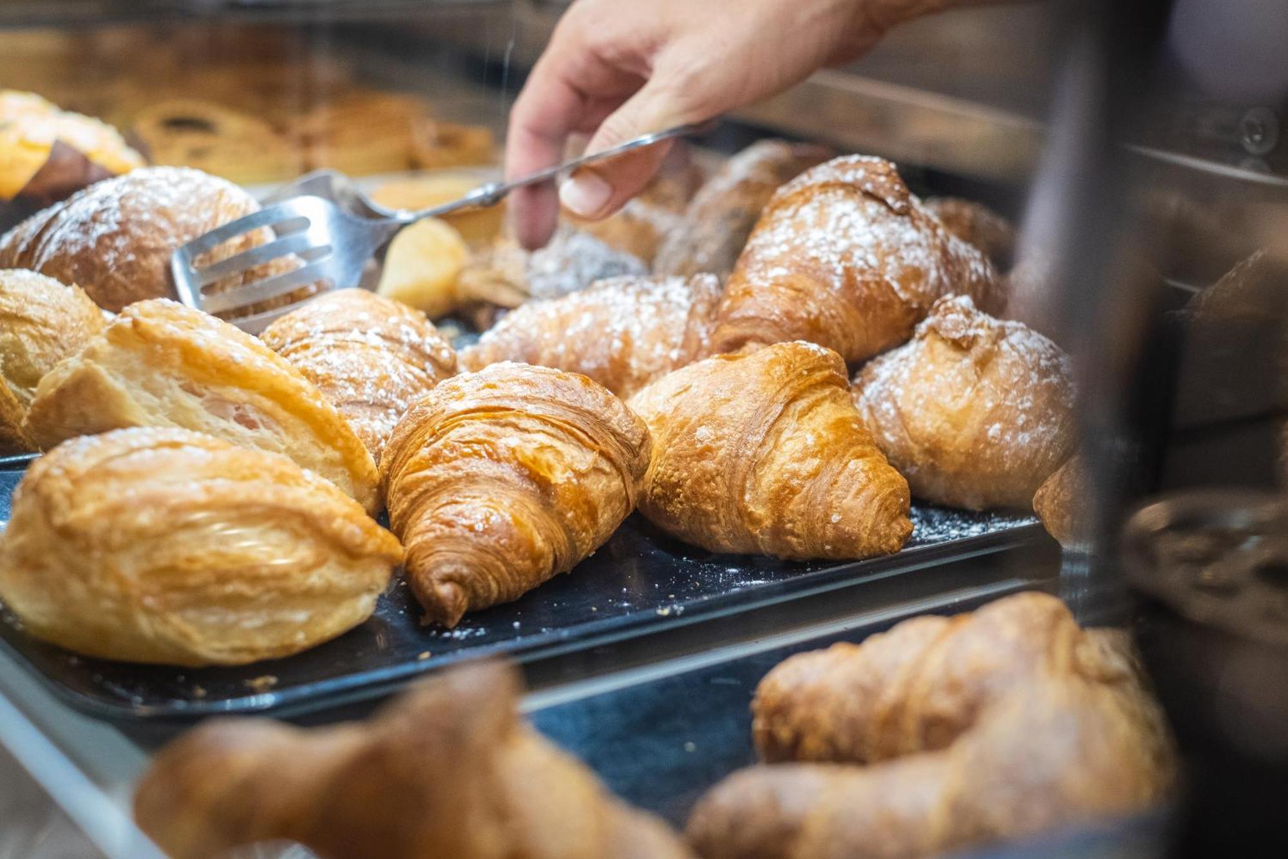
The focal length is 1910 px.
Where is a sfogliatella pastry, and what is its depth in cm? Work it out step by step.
Location: (197, 392)
Edge pixels: (63, 361), (369, 454)
Size in pixels = sqrt((369 - 63)**2 + (454 - 361)**2) = 320 px
Real size ~ 10.4 cm
Depth = focal length * real size / size in pixels = 1910 * 10.4 / 320 = 62.1 cm
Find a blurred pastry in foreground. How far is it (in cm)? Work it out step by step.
Location: (393, 783)
Edge pixels: (142, 783), (686, 849)
Size in pixels = sqrt((686 - 142)**2 + (849 - 783)**2) = 548 px
Real size ~ 12.5 cm
Depth = focal length * real size / size in pixels = 1910 * 12.5 / 548 = 43.6 cm
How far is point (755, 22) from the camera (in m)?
0.904
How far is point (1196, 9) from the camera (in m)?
0.480
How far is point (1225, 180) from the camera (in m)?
0.538
